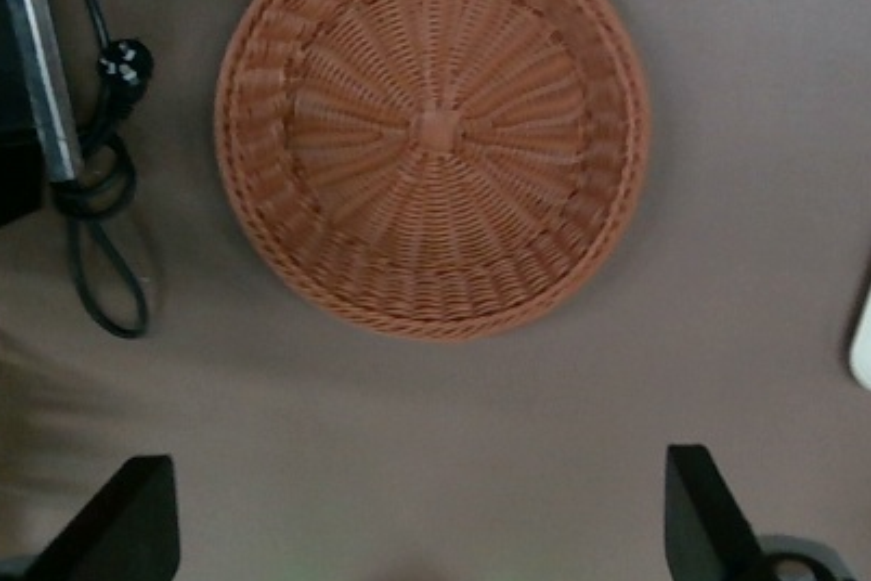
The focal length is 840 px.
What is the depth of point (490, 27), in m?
0.593
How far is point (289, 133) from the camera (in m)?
0.607
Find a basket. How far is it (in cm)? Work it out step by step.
Pixel: (432, 111)
Endpoints: (217, 125), (648, 125)
Apparent size = 648 − 217 = 431 px
True size ≈ 29.0 cm
Distance = focal length × true size / apparent size = 840 × 29.0 / 431 = 56.5 cm
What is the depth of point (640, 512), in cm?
69.7
